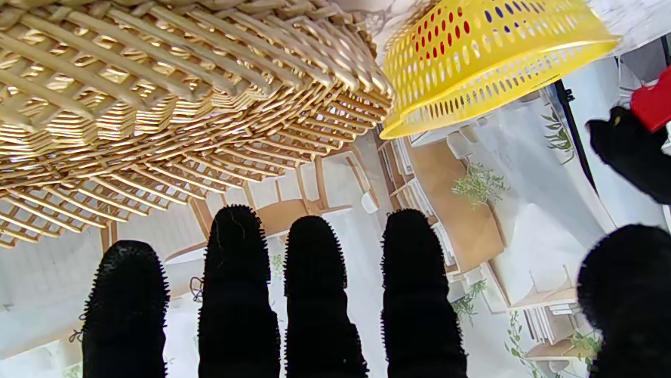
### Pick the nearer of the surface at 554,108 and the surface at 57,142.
surface at 57,142

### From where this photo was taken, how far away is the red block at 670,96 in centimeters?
23.4

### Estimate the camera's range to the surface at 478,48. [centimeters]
26.2

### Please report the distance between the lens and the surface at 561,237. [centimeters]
108.1

